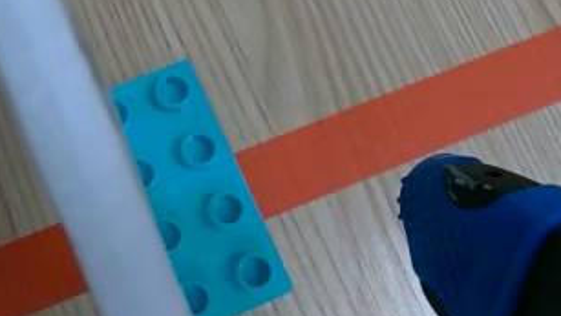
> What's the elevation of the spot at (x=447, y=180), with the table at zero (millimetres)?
97
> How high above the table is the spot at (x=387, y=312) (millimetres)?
0
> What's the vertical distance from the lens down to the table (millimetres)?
196
